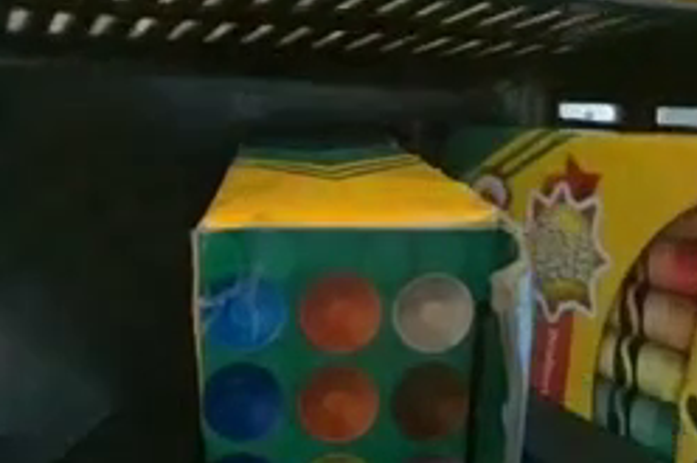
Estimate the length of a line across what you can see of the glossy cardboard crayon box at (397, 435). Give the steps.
Physical span ≈ 2.6 cm
Edges: (207, 440), (519, 433)
Span in pixels = √((519 - 207)² + (440 - 433)²) = 312 px
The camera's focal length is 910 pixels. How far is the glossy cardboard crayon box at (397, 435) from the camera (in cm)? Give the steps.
Distance from the camera = focal length · physical span / span in pixels = 910 · 2.6 / 312 = 7.6 cm
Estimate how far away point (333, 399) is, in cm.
7.7
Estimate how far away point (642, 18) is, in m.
0.150
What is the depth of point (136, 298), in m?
0.177
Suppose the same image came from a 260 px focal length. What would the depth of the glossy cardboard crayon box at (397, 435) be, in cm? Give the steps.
Distance from the camera = focal length · physical span / span in pixels = 260 · 2.6 / 312 = 2.2 cm
